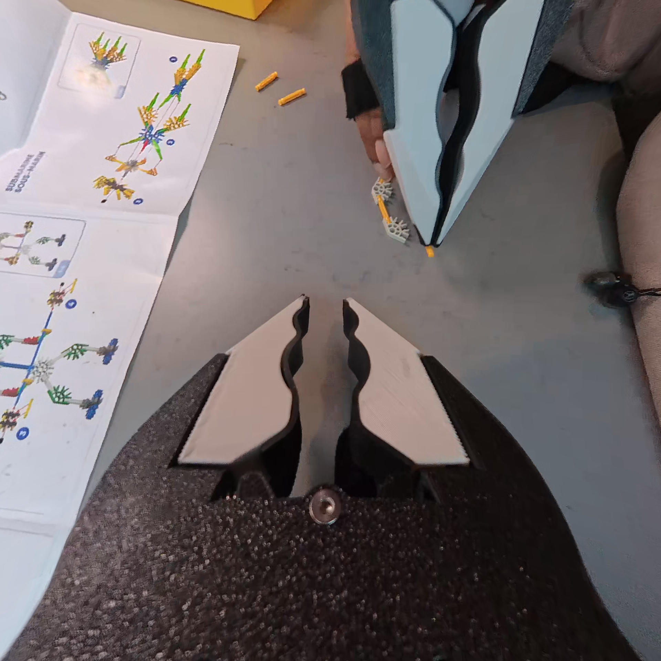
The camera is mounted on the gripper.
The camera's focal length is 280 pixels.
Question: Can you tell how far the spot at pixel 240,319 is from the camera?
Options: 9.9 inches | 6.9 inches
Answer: 6.9 inches

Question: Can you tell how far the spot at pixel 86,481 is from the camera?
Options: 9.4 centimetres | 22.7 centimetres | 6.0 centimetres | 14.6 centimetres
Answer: 14.6 centimetres

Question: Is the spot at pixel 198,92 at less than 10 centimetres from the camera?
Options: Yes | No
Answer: No

